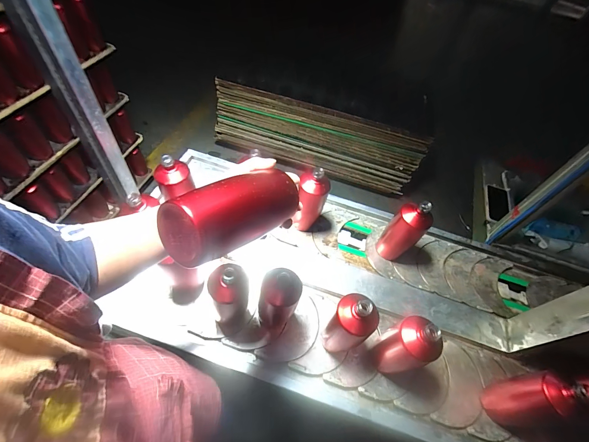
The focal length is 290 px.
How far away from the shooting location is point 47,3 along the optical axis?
16.17 inches

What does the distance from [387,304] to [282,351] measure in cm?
28.2

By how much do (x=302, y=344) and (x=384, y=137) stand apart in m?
1.221

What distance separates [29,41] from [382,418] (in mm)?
894

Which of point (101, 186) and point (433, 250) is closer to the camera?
point (433, 250)

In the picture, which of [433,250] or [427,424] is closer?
[427,424]

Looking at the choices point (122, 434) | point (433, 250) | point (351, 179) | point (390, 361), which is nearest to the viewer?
point (122, 434)

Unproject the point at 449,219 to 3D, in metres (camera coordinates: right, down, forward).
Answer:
(1.031, -0.013, 1.926)

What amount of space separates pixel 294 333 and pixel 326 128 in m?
1.168

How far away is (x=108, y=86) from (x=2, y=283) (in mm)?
1255

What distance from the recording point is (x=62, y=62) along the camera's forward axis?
464 mm

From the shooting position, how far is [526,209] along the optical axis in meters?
0.791

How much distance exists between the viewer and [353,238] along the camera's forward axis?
0.845 metres

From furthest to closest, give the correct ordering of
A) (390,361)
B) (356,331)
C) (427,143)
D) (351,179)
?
(351,179), (427,143), (390,361), (356,331)

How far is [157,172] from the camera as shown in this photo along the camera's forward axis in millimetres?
639

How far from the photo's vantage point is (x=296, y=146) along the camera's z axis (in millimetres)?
1684

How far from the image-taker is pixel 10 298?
170 mm

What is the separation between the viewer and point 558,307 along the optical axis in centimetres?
59.8

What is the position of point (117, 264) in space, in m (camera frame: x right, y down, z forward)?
(-0.227, 0.056, 0.370)

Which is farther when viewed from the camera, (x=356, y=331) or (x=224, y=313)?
(x=224, y=313)

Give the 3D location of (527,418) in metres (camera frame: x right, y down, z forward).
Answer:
(0.451, 0.380, 0.557)

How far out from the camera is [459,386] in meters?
0.643

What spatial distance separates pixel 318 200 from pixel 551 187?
0.587 meters
